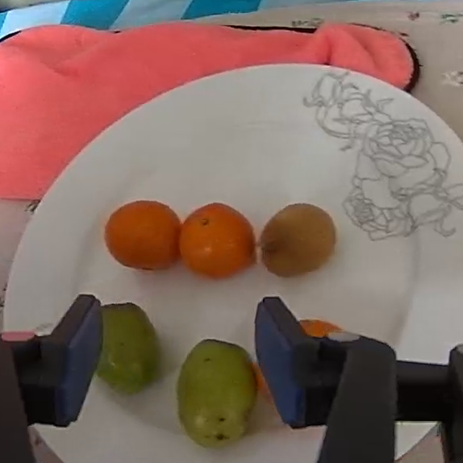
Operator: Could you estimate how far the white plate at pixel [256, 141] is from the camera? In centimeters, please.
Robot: 27.7 cm, roughly.
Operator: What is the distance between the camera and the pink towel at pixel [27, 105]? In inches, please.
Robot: Depth: 13.1 in.
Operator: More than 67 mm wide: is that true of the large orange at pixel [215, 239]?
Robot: No
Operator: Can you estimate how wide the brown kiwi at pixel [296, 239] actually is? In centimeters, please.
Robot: Somewhere near 2.9 cm.
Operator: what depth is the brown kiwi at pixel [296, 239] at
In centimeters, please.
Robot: I'd say 21.3 cm.
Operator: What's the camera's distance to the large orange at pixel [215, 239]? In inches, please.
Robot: Estimated at 9.0 in.
